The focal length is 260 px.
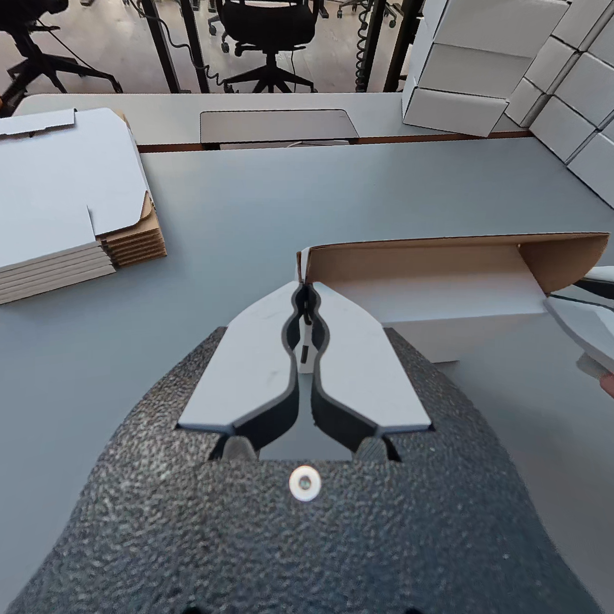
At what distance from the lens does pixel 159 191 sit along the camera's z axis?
0.332 meters

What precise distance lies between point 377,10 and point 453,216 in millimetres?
1861

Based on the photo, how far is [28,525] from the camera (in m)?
0.168

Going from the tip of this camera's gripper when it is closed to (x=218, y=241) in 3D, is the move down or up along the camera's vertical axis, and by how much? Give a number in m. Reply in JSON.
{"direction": "up", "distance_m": 0.065}

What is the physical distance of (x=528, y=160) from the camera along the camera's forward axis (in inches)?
17.05

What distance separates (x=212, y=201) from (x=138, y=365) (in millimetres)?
215

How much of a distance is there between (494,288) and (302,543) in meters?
0.167

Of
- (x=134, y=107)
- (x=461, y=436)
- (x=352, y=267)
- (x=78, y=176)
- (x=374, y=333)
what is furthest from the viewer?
(x=134, y=107)

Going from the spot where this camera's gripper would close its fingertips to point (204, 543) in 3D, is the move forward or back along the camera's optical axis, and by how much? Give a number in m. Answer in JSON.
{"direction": "back", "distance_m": 0.101}

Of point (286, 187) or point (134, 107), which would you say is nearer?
point (286, 187)

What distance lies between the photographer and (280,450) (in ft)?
0.654

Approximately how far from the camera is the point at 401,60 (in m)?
1.552

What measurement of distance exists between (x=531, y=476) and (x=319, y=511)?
254mm

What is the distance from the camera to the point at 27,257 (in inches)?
8.63

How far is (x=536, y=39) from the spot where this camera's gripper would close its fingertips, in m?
0.522

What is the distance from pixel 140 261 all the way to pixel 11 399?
0.151 meters

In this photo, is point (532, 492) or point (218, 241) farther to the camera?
point (218, 241)

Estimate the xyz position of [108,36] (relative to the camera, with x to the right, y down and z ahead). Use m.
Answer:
(-1.743, -2.372, 2.263)

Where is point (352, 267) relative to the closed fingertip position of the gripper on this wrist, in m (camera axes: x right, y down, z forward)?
(0.027, -0.012, 0.008)

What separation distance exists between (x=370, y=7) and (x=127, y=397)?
4.210 m

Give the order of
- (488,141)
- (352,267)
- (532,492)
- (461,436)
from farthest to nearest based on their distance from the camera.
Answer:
1. (488,141)
2. (532,492)
3. (352,267)
4. (461,436)

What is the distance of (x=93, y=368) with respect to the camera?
0.219 metres

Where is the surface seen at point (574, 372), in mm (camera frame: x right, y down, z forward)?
(258, 63, 249)

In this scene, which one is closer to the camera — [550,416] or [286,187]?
[550,416]

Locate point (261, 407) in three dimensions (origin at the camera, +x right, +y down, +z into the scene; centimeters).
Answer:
(-1.2, 2.6, 6.7)

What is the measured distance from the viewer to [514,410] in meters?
0.227

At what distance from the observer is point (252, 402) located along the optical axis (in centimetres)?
6.8
